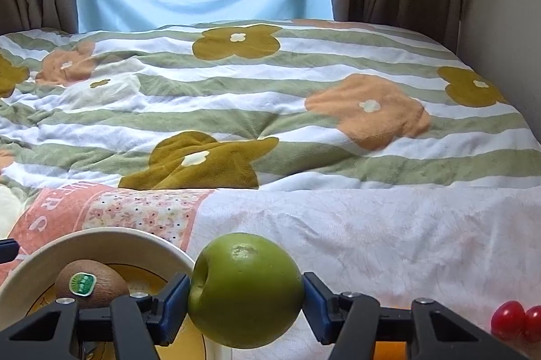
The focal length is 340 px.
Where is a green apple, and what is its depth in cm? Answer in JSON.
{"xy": [245, 290], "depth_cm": 11.3}
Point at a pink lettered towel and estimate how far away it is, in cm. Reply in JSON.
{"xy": [112, 211], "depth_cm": 30.2}
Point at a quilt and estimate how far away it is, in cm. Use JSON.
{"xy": [238, 112], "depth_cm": 71.3}
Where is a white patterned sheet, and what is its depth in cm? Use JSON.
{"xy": [396, 233], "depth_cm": 27.0}
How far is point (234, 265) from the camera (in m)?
0.116
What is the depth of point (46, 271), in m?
0.242
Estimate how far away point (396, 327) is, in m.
0.087
